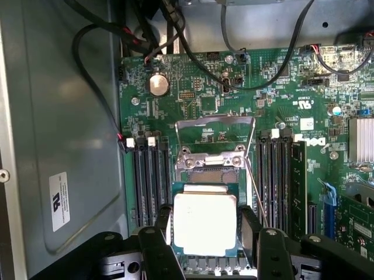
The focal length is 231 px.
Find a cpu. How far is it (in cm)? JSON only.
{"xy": [204, 224], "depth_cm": 14.4}
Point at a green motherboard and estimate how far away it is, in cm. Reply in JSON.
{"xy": [207, 104], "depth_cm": 22.8}
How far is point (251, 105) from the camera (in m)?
0.226
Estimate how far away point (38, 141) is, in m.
0.112
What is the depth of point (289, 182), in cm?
22.6
